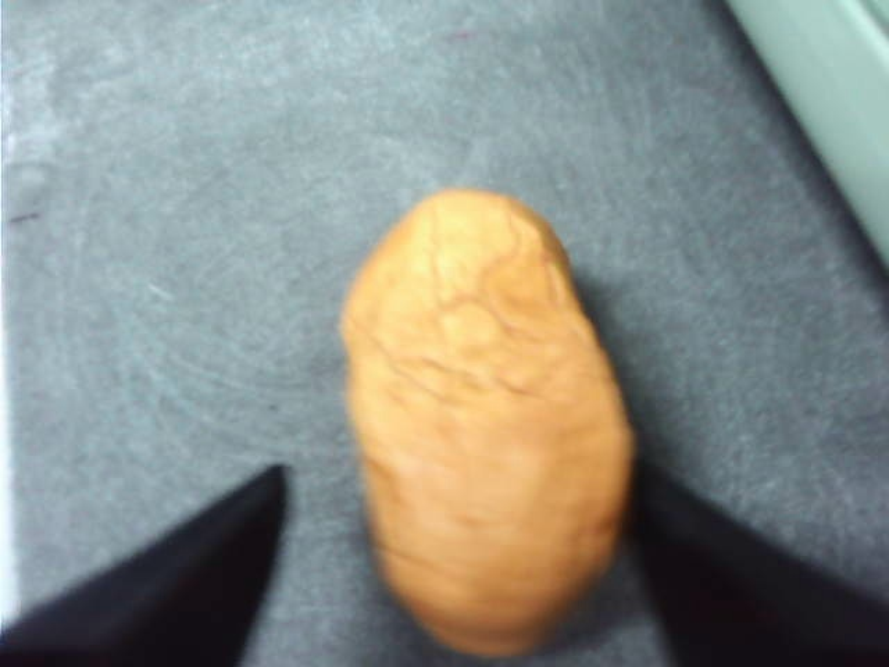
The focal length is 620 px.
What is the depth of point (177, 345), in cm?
16.9
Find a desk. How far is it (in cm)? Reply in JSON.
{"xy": [168, 209], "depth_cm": 18.5}
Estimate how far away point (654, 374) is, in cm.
15.5
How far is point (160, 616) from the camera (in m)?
0.079
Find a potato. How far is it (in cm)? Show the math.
Location: (479, 418)
Opposite edges: (357, 447), (620, 395)
Span in pixels = sqrt((620 - 357)^2 + (447 - 395)^2) = 268 px
True span ≈ 4.8 cm
Distance = focal length * true span / span in pixels = 620 * 4.8 / 268 = 11.1 cm
